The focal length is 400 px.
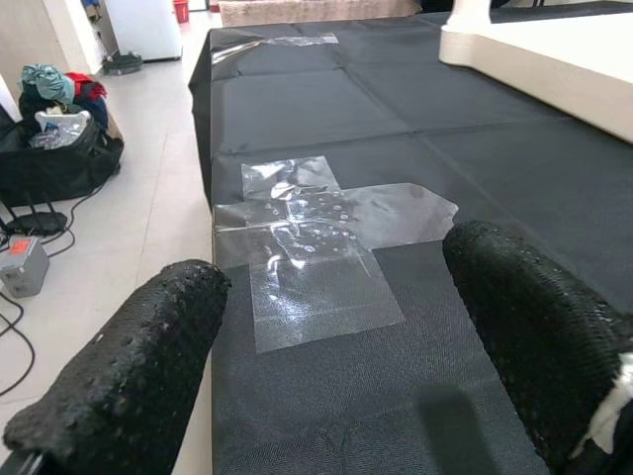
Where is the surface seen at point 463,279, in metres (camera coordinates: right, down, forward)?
(0.033, 0.009, 0.097)

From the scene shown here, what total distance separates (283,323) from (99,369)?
9.9 cm

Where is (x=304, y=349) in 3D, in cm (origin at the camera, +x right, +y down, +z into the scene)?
(-0.7, 3.9, 14.6)

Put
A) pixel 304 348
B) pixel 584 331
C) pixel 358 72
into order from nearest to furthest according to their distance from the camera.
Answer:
pixel 584 331, pixel 304 348, pixel 358 72

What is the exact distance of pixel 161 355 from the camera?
68mm

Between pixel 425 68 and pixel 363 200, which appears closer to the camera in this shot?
pixel 363 200

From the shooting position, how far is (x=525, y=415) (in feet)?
0.24

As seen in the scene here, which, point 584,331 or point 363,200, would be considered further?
point 363,200

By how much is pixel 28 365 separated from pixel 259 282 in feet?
3.74

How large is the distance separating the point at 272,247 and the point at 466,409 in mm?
109

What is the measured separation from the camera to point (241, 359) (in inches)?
5.69

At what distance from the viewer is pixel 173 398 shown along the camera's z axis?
0.235ft

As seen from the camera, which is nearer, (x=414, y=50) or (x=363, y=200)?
(x=363, y=200)

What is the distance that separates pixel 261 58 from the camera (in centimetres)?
50.9

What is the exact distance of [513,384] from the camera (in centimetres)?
7.7

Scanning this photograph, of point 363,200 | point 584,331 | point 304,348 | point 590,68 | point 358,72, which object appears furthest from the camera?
point 358,72

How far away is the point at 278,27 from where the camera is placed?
705 mm

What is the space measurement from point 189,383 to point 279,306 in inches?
3.32

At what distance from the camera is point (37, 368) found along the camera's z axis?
1.01m

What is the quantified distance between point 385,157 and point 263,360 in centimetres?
17.3

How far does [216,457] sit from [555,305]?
0.10m

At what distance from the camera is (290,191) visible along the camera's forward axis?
0.24 meters

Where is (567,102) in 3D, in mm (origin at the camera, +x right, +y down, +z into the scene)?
(195, -111, 325)
